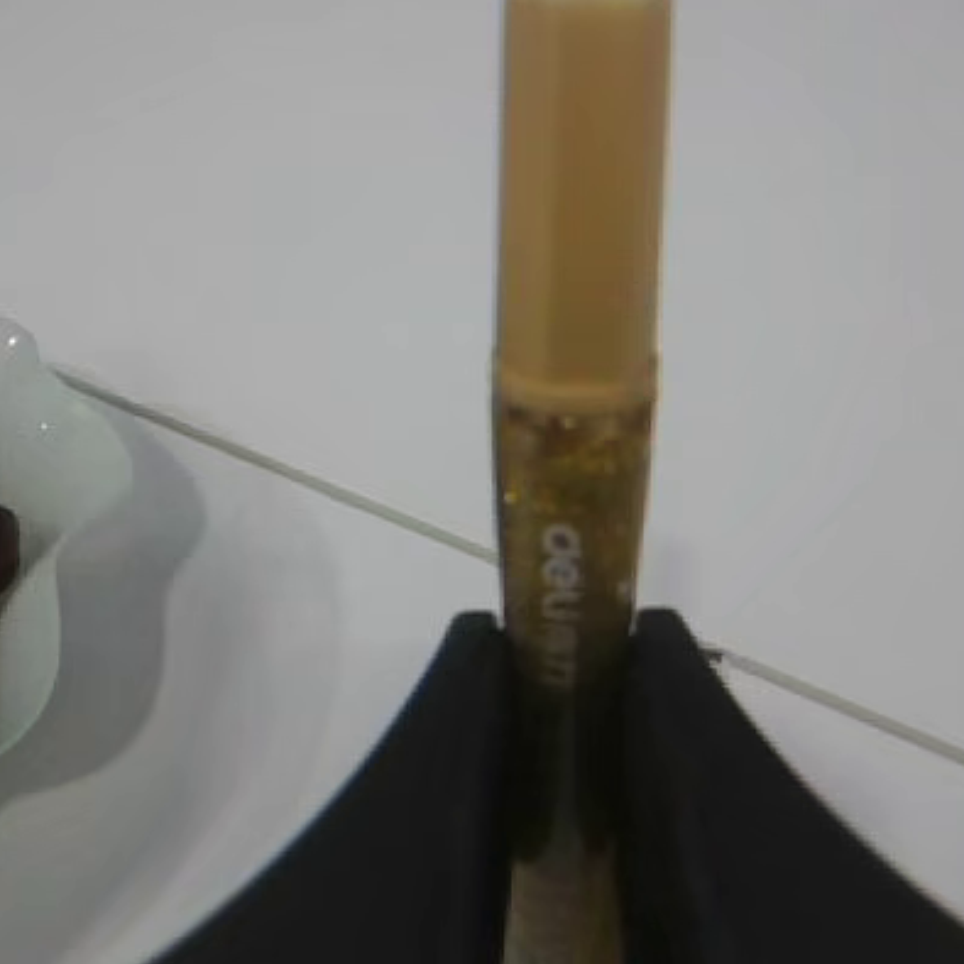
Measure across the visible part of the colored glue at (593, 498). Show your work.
Physical span ≈ 1.3 cm
Opposite edges: (498, 496), (648, 500)
Span in pixels = √((648 - 498)² + (500 - 496)²) = 150 px
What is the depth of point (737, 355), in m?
0.428
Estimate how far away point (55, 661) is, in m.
0.263
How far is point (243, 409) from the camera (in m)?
0.399
